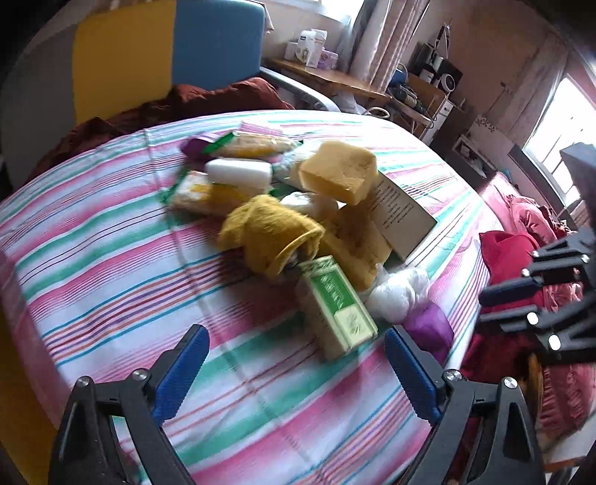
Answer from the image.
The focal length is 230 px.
[request] How far is the wooden desk located at (328, 77) to the dark red blanket located at (209, 101)? I need it in mm.
[reply] ~679 millimeters
[request] Which of the two, the dark red blanket located at (209, 101) or the wooden desk located at (328, 77), is further from the camera?
[reply] The wooden desk
[request] How far is the point at (285, 83) from where the picture was taken? I need it in mm.
[reply] ~645 millimeters
[request] From where this photo was taken, how far away is the point at (479, 326)? I need it in mm.
[reply] ~196 millimeters
[request] Camera distance of the point at (328, 132)? I need it in mm.
[reply] ~403 millimeters
